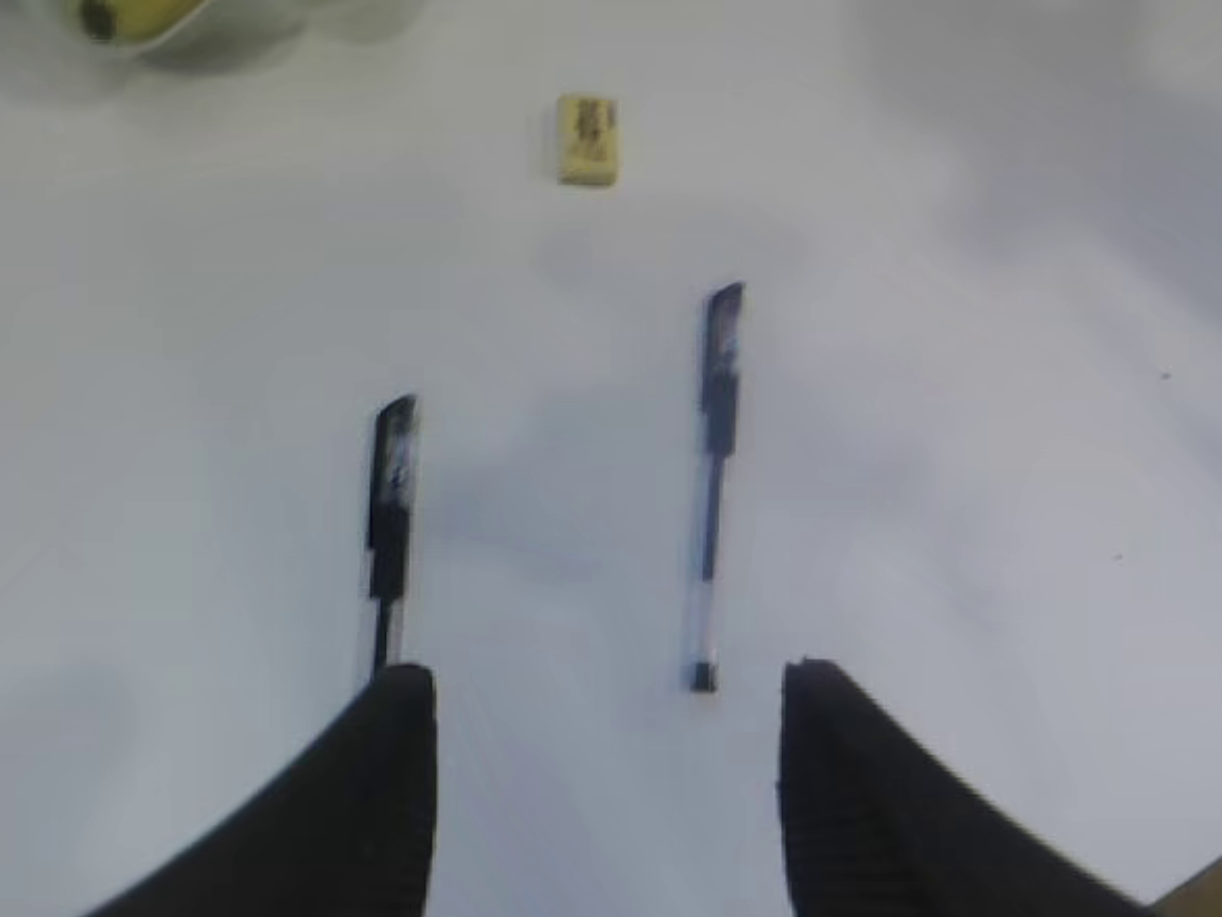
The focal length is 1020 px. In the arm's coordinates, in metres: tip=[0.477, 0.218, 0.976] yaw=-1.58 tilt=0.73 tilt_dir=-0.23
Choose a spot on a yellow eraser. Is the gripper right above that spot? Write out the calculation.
Yellow eraser: at (587, 119)
Where the gripper would land: (469, 790)
Gap right in the image ≈ 0.032 m
Gap up in the image ≈ 0.244 m
Image right, in the arm's axes = (cos(yaw), sin(yaw)) = (cos(-1.58), sin(-1.58)) = (-0.009, -1.000)
Image up, in the arm's axes = (-sin(yaw), cos(yaw)) = (1.000, -0.009)
Move = gap right * image right + gap up * image up = 0.032 * (-0.009, -1.000) + 0.244 * (1.000, -0.009) = (0.244, -0.034) m
Goal = tip + move = (0.477, 0.218) + (0.244, -0.034) = (0.721, 0.184) m
Length of the move = sqrt(0.244^2 + (-0.034)^2) = 0.246 m
Lined up (within 0.02 m)? 0.246 >= 0.02, so no
